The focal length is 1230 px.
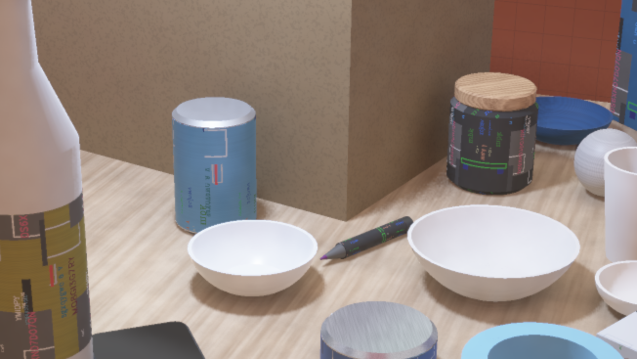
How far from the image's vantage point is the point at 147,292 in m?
1.010

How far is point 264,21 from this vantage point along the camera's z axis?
3.688 ft

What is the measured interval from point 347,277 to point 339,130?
0.148 meters

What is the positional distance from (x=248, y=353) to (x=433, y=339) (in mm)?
142

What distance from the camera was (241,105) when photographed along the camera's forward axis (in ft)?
3.643

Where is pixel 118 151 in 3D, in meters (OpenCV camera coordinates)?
(-0.205, -0.029, 1.277)

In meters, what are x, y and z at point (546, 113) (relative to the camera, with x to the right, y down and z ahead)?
(0.260, -0.075, 1.400)

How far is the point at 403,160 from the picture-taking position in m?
1.219

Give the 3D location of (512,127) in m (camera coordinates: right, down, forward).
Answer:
(0.186, -0.050, 1.178)

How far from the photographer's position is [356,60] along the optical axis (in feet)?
3.594

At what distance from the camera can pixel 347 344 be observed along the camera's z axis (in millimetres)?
866

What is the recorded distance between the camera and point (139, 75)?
48.37 inches

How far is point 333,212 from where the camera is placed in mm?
1150

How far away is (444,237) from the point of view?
106.6cm
